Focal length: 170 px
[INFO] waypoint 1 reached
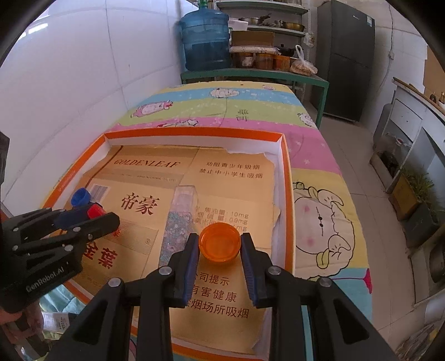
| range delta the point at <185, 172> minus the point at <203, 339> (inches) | 4.4 |
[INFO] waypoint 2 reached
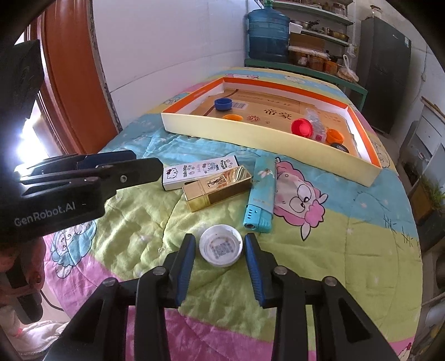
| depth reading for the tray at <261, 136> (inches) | 7.2 |
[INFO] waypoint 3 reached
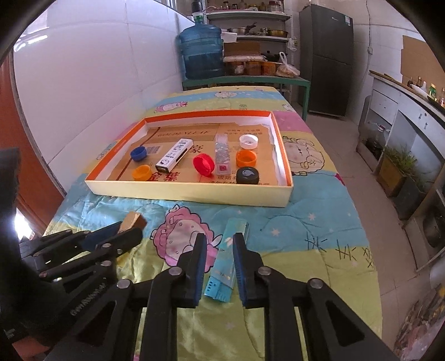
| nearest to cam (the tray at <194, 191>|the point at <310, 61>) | tray at <194, 191> |
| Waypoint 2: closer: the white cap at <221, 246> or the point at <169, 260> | point at <169, 260> |
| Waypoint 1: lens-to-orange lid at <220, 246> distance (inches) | 4.7 |
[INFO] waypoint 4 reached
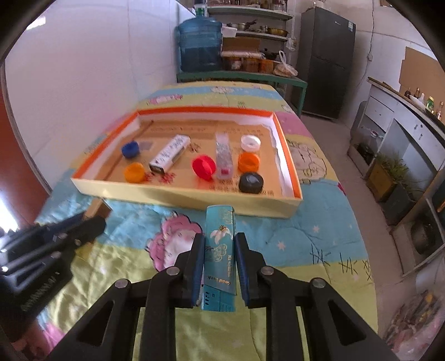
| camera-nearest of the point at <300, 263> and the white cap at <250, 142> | point at <300, 263> |
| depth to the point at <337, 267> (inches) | 5.4 |
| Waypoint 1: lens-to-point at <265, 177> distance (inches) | 7.4 |
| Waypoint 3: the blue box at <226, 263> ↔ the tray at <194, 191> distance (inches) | 3.4 |
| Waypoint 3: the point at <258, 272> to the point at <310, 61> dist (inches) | 86.0 |
